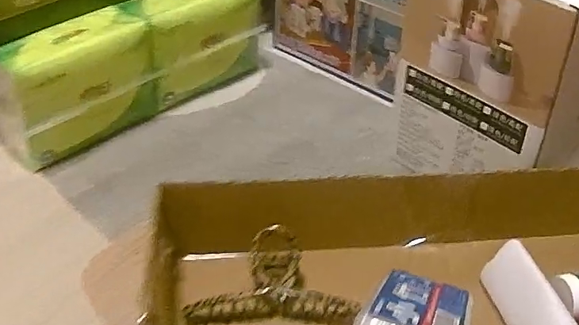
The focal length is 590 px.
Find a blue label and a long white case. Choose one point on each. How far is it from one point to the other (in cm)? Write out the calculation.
Blue label: at (414, 320), depth ≈ 29.3 cm
Long white case: at (533, 315), depth ≈ 34.2 cm
Gap in the image plane ≈ 7.7 cm
Depth gap = 34.2 − 29.3 = 4.9 cm
Straight-line distance = √(gap in the image plane² + depth gap²) = √(7.7² + 4.9²) = 9.1 cm
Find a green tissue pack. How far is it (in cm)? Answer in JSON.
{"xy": [133, 65], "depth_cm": 46.4}
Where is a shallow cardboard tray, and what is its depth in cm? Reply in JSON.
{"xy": [397, 204], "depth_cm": 38.6}
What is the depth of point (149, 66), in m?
0.477
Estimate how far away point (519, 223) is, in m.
0.420
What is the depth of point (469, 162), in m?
0.438
